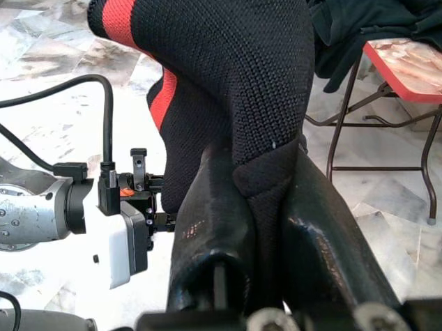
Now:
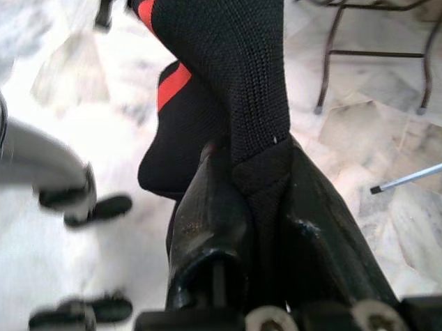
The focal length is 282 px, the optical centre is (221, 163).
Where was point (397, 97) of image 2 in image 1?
[404, 206]
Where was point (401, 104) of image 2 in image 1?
[410, 214]
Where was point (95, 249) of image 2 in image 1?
out of view
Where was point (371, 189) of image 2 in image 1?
hidden
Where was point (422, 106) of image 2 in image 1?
[431, 216]
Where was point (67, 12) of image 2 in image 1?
[90, 133]
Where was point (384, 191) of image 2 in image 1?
hidden
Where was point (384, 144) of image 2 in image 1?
[400, 259]
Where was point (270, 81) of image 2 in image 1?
on the gripper
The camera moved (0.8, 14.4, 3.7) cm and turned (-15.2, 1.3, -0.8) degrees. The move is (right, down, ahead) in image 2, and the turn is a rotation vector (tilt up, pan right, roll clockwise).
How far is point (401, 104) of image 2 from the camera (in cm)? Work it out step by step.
Same point in image 1: (410, 214)
Lens distortion: small
Without the rotation = (410, 214) rotated by (15.2, -1.3, 0.8) degrees = (398, 141)
Parallax in y = 141 - 104 = 37 px
Pixels from centre = 141 - 163 = -22 px
Depth = (focal length * move down - pixels from centre * move ahead) / parallax = (282 * 14.4 - (-22) * 3.7) / 37 = (4060.8 - (-81.4)) / 37 = 4142.2 / 37 = 112.0 cm
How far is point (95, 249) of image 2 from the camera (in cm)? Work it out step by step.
Same point in image 1: out of view, so can't triangulate
Estimated depth ≈ 78.5 cm
